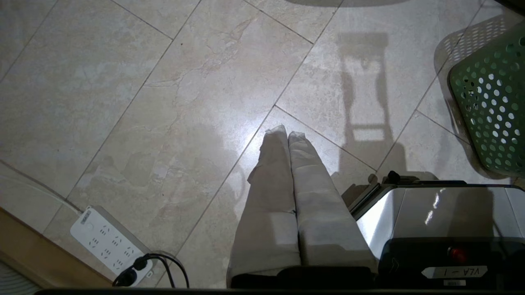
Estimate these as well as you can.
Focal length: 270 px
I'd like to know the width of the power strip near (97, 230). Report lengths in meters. 0.099 meters
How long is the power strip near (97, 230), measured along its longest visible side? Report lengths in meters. 0.183 meters
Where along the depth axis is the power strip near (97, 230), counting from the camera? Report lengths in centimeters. 68.4 centimeters
